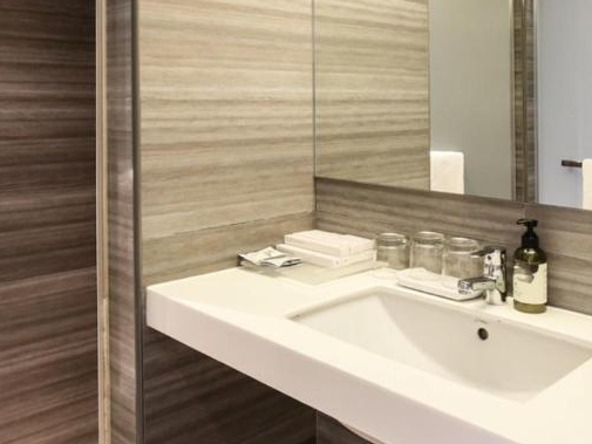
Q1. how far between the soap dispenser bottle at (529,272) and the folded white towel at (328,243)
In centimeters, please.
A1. Approximately 46.3 cm

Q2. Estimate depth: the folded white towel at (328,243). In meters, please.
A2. Approximately 1.737 m

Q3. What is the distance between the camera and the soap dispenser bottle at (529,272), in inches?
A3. Approximately 56.7 in

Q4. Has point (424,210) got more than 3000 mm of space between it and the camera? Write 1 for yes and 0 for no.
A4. 0

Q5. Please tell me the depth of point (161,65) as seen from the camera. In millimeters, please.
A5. Approximately 1612 mm

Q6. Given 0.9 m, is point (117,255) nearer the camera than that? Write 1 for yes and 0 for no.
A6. 0

